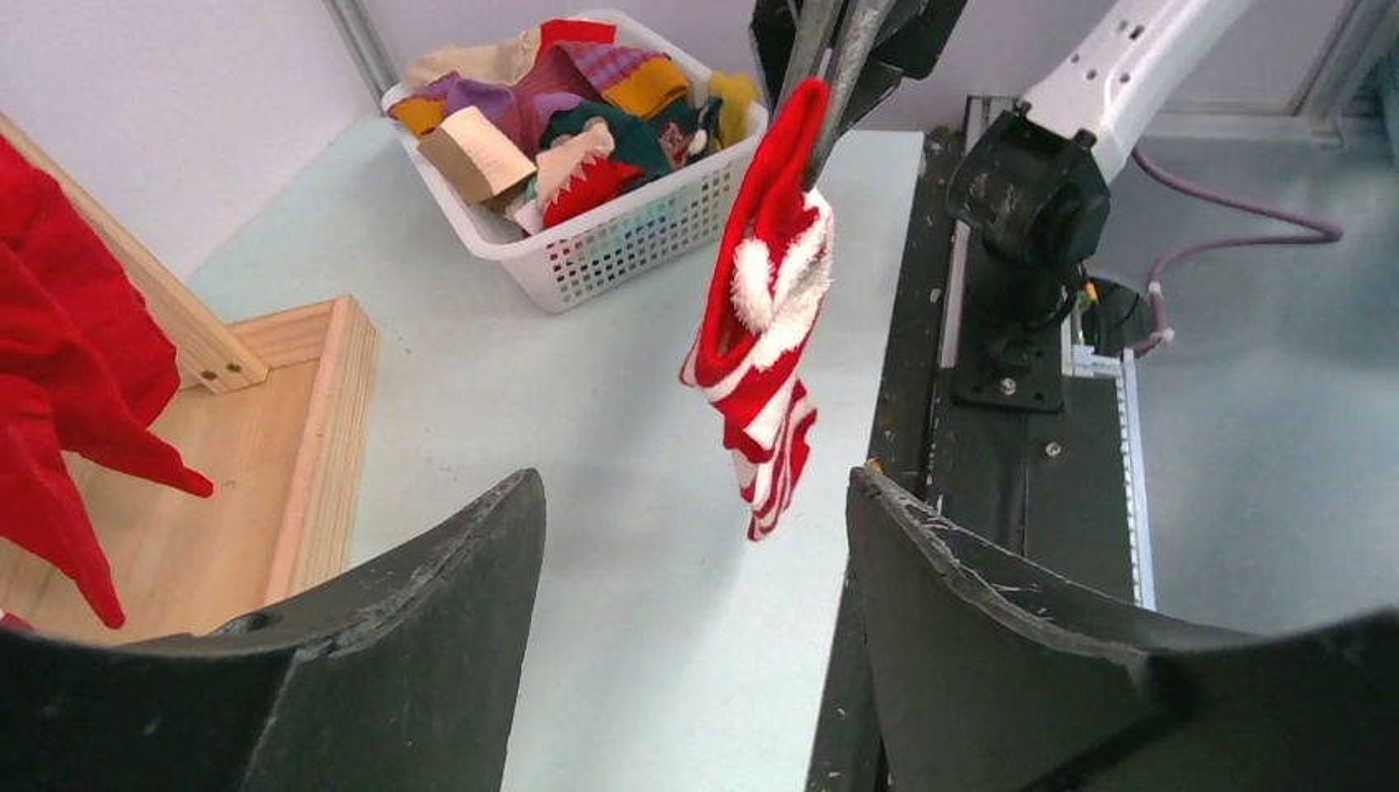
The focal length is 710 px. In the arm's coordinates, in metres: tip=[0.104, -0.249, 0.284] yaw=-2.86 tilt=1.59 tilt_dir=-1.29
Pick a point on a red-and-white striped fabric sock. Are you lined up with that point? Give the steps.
Red-and-white striped fabric sock: pixel (769, 284)
Where the gripper would land if lowered vertically: (767, 786)
Gap right in the picture ~ 0.019 m
Gap up in the picture ~ 0.060 m
Picture right, in the arm's axes = (cos(yaw), sin(yaw)) = (cos(-2.86), sin(-2.86)) = (-0.961, -0.278)
Picture up, in the arm's axes = (-sin(yaw), cos(yaw)) = (0.278, -0.961)
Move = gap right * picture right + gap up * picture up = 0.019 * (-0.961, -0.278) + 0.060 * (0.278, -0.961) = (-0.002, -0.063) m
Goal = tip + move = (0.104, -0.249) + (-0.002, -0.063) = (0.102, -0.312) m
Length of the move = sqrt((-0.002)**2 + (-0.063)**2) = 0.063 m
Lined up (within 0.02 m)? 0.063 >= 0.02, so no
